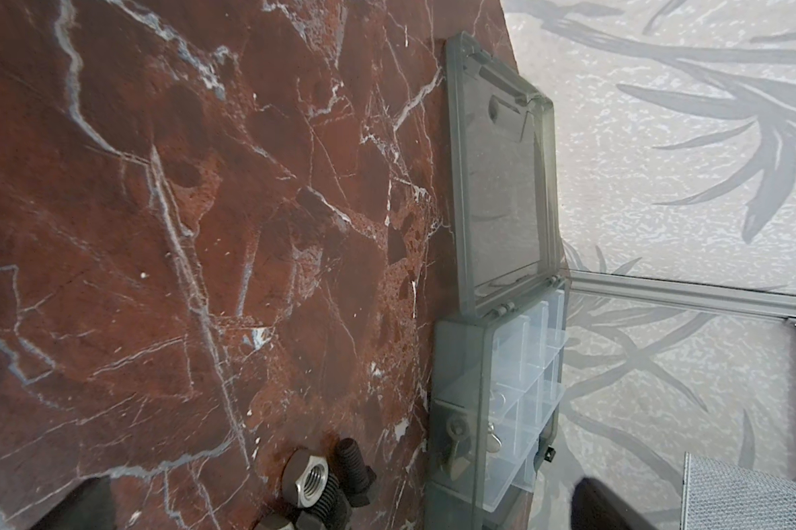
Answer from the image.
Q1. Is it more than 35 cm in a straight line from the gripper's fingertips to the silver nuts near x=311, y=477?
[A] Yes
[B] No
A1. [B] No

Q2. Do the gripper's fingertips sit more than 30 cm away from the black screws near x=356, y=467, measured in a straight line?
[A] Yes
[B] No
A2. [B] No

